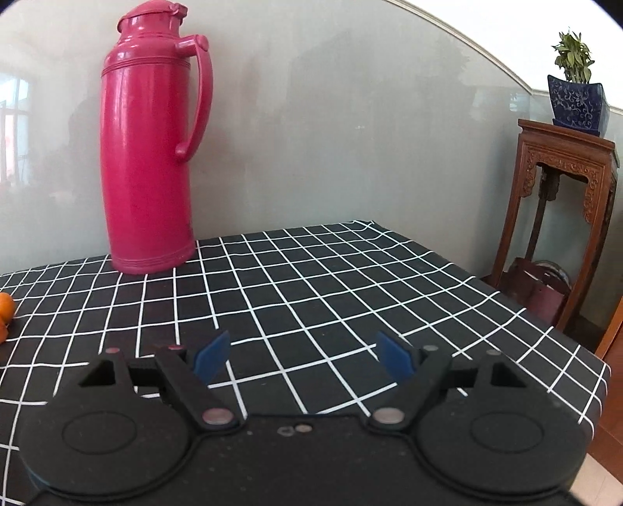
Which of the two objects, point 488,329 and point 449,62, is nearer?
point 488,329

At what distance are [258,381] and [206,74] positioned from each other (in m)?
0.329

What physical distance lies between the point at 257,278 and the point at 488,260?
0.954 metres

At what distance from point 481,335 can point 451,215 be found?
0.590 metres

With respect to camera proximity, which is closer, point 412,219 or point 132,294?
point 132,294

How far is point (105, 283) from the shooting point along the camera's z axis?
309 millimetres

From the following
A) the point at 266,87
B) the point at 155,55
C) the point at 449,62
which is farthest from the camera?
the point at 449,62

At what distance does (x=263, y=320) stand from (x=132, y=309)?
144mm

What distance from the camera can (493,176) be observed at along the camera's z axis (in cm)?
78.3

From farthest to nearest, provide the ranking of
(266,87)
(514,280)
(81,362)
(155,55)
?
1. (514,280)
2. (266,87)
3. (155,55)
4. (81,362)

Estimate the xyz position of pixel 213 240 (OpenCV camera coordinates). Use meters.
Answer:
(-0.148, -0.039, 0.458)

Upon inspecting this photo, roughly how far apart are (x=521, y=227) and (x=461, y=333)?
986 millimetres

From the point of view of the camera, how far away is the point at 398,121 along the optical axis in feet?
1.842

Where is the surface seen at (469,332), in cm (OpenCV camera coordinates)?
(16.7, 6.9, 25.6)

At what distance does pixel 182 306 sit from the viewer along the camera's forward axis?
286mm

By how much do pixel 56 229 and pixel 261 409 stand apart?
45.7 cm

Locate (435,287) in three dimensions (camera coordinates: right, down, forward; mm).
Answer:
(167, 29, 343)

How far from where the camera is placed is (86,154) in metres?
0.340

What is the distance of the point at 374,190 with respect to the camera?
60.0 centimetres

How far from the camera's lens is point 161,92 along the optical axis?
273mm

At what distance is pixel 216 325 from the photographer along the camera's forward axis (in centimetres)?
26.1

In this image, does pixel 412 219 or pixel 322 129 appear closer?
pixel 322 129

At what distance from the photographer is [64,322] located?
229mm
